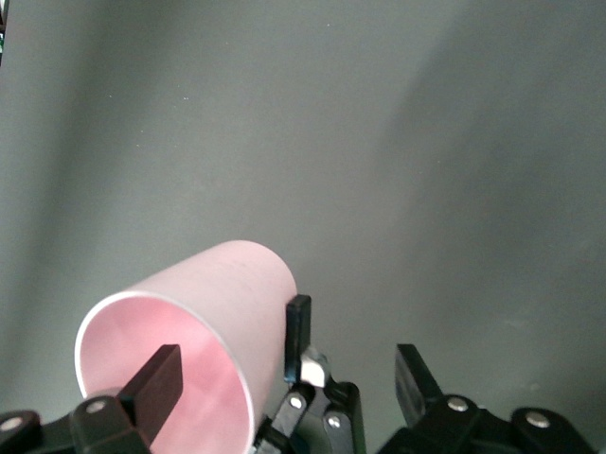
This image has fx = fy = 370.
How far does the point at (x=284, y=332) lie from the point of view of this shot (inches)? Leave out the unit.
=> 6.8
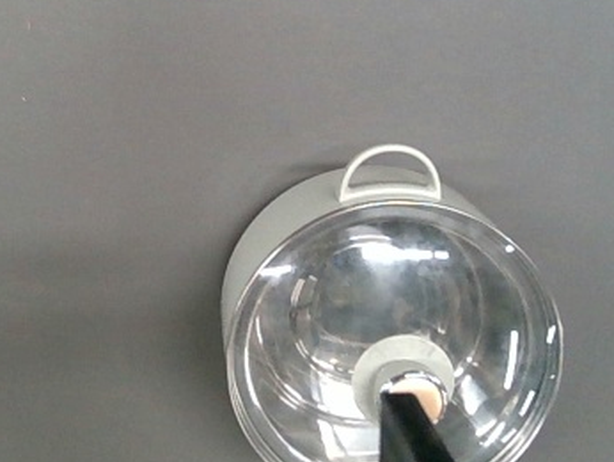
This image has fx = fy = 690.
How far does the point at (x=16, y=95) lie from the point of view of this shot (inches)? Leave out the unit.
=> 21.8
